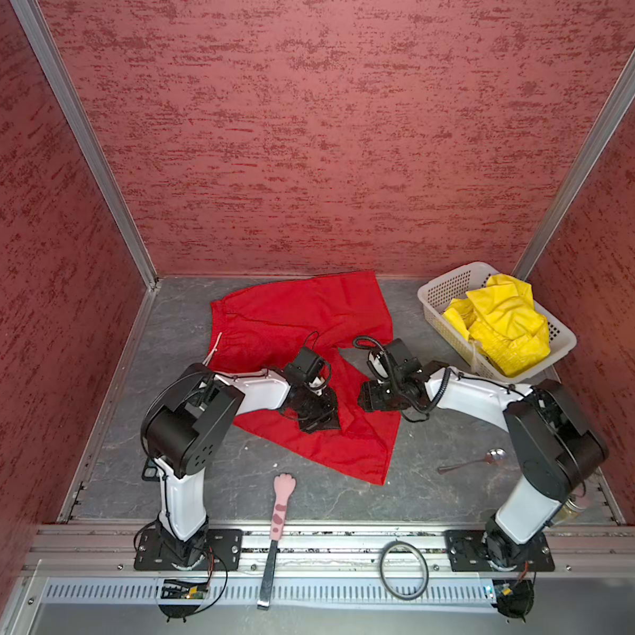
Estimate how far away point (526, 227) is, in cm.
113.1
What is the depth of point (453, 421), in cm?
93.3
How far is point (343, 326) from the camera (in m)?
1.08
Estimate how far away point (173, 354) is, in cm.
105.3
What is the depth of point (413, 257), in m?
1.21
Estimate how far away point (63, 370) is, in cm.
84.6
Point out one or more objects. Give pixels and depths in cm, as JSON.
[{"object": "pink cat-paw handled knife", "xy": [284, 484], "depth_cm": 81.3}, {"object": "black rubber ring", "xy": [424, 564], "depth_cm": 72.8}]
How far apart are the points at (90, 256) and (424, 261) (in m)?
0.94
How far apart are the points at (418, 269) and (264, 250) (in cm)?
50.1
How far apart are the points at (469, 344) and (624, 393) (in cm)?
33.3
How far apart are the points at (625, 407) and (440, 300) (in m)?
0.50
